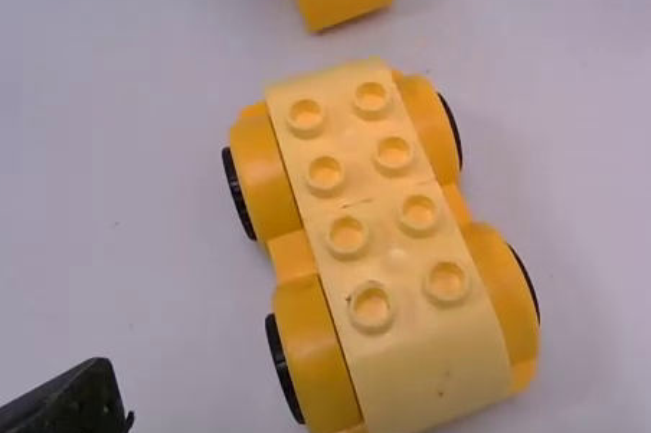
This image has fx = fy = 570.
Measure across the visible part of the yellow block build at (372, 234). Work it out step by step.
True size ~ 8.6 cm
Endpoints: (319, 73), (436, 424)
Apparent size = sqrt((436 - 319)**2 + (424 - 73)**2) = 370 px
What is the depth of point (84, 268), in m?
0.156
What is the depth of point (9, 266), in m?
0.156
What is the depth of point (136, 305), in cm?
15.2
